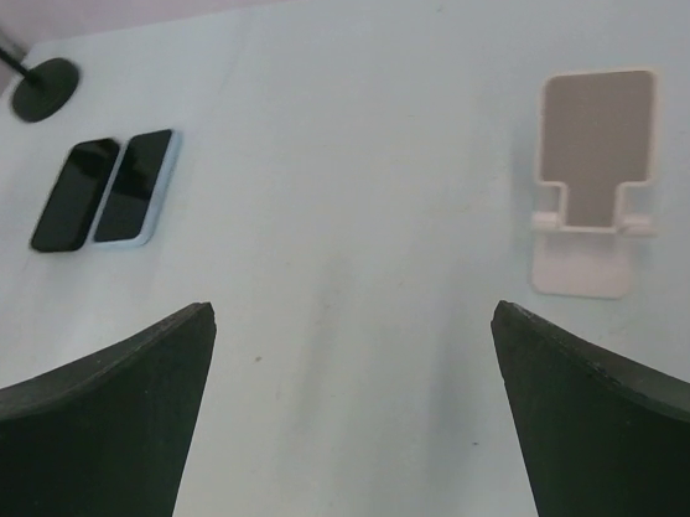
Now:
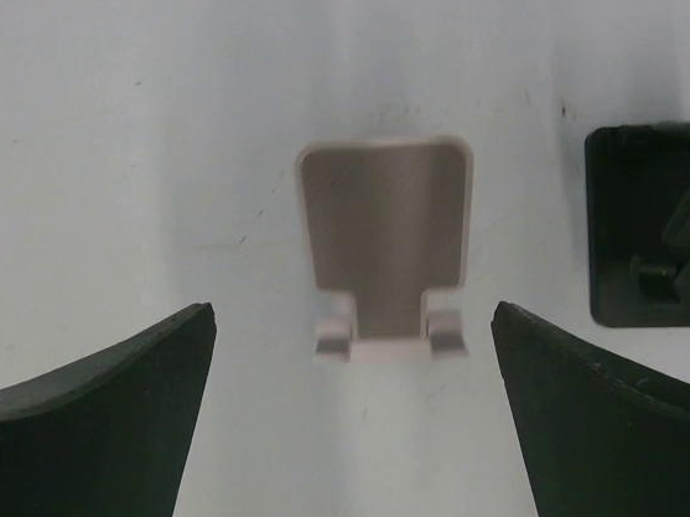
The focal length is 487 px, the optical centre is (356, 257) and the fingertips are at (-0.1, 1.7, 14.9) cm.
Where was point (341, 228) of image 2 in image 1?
[564, 132]
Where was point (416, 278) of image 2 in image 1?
[614, 175]
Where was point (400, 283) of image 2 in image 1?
[602, 178]
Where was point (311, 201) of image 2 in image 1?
[547, 111]
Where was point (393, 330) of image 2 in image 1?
[592, 219]
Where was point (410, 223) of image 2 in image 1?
[613, 129]
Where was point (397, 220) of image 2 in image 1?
[604, 126]
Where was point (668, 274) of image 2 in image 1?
out of view
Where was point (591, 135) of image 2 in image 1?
out of view
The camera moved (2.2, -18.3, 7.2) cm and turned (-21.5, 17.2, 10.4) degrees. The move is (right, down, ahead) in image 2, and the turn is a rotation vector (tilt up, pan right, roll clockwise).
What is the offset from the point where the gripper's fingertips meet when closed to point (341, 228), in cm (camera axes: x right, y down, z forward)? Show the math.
Match in image 1: (564, 132)
Lens distortion: small
With the camera's turn undone = (564, 132) rotated by (21.5, -17.2, -10.4) degrees = (383, -104)
Disparity in y = -104 - 228 = -332 px
Pixels from centre = -104 - 257 = -361 px
Depth = (focal length · move down - pixels from centre · move ahead) / disparity = (487 · (-18.3) - (-361) · 7.2) / (-332) = (-8912.1 - (-2599.2)) / (-332) = -6312.9 / (-332) = 19.0 cm
Right of the camera = (x - centre x) · depth / focal length = (341 - 356) · 19.0 / 487 = -0.6 cm
Down from the camera = (y - centre y) · depth / focal length = (228 - 257) · 19.0 / 487 = -1.1 cm
From the fingertips = (right, down, depth) - fingertips = (-0.6, -1.1, 19.0) - (-0.1, 1.7, 14.9) = (-0.5, -2.8, 4.1) cm
Would the fingertips close on that exact spot? no
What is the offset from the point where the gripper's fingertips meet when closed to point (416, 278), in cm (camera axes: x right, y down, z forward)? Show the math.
Match in image 1: (614, 175)
Lens distortion: small
With the camera's turn undone = (614, 175) rotated by (21.5, -17.2, -10.4) degrees = (436, -52)
Disparity in y = -52 - 278 = -330 px
Pixels from centre = -52 - 257 = -309 px
Depth = (focal length · move down - pixels from centre · move ahead) / disparity = (487 · (-18.3) - (-309) · 7.2) / (-330) = (-8912.1 - (-2224.8)) / (-330) = -6687.3 / (-330) = 20.3 cm
Right of the camera = (x - centre x) · depth / focal length = (416 - 356) · 20.3 / 487 = 2.5 cm
Down from the camera = (y - centre y) · depth / focal length = (278 - 257) · 20.3 / 487 = 0.9 cm
From the fingertips = (right, down, depth) - fingertips = (2.5, 0.9, 20.3) - (-0.1, 1.7, 14.9) = (2.6, -0.8, 5.4) cm
Would the fingertips close on that exact spot? no
